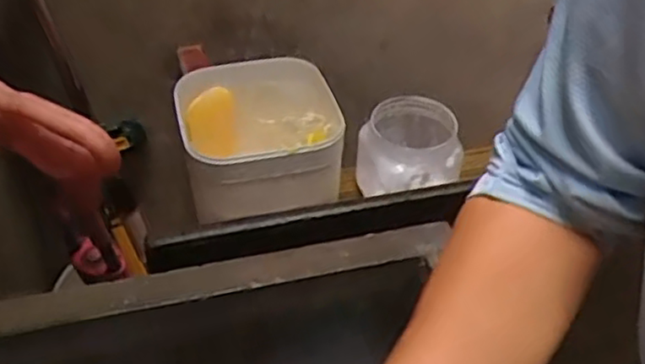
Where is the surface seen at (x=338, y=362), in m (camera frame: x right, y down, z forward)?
(0.016, 0.187, 0.696)

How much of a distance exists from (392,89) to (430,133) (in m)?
0.476

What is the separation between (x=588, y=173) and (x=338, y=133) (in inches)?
13.71

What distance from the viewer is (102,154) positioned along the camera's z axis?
685 millimetres

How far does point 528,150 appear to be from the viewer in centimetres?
34.7

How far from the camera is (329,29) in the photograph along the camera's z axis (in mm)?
1084

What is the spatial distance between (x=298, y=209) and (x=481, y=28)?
693mm

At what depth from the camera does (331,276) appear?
23.97 inches

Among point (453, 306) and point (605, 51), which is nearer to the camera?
point (605, 51)

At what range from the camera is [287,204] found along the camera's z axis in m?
0.673

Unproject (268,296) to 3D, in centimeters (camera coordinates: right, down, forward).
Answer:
(-4.8, 10.2, 60.1)

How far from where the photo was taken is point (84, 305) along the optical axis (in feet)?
1.861

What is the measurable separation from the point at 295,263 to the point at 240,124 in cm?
17.8

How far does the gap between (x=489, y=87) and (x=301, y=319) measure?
0.839 metres

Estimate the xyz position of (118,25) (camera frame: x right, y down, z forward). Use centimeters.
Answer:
(-34.1, -26.1, 112.2)

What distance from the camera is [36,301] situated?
22.30 inches

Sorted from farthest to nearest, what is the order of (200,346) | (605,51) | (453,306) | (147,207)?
(147,207), (200,346), (453,306), (605,51)

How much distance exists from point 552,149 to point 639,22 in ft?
0.258

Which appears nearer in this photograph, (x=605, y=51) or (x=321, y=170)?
(x=605, y=51)

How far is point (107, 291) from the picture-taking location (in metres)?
0.580

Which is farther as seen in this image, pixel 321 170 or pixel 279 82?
pixel 279 82

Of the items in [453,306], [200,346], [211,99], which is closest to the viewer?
[453,306]

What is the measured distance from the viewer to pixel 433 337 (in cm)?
33.1
